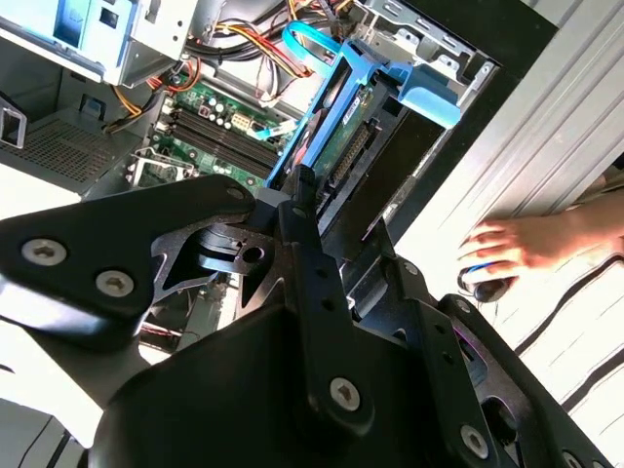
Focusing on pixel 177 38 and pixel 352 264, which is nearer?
pixel 352 264

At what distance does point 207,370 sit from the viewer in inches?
2.55

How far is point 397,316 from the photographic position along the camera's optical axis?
0.352 ft

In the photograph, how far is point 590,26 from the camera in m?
0.40

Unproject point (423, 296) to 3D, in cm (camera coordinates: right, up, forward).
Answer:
(3.4, -1.9, 11.5)

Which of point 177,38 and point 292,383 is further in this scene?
point 177,38

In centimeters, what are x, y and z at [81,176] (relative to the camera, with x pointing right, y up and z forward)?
(-20.7, 5.0, 34.5)

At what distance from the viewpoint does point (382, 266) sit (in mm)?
131

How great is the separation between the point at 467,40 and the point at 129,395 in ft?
0.91

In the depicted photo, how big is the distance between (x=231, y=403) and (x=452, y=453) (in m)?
0.04

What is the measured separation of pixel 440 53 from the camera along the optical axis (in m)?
0.27

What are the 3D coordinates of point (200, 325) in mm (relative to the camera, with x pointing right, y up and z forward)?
(-132, -112, 461)

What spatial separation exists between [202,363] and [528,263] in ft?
1.68

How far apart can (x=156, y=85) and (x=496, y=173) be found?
1.350 feet

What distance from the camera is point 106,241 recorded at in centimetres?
7.6

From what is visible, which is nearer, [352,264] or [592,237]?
[352,264]

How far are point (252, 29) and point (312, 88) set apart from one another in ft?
0.28

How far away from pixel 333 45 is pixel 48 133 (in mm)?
286

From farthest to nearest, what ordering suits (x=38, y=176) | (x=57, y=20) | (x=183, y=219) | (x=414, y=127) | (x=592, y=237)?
(x=592, y=237) → (x=38, y=176) → (x=57, y=20) → (x=414, y=127) → (x=183, y=219)

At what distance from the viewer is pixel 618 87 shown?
1.424ft

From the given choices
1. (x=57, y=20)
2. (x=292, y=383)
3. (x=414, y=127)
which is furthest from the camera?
(x=57, y=20)

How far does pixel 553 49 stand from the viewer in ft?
1.36

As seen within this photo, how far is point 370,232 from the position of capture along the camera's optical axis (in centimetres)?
14.5
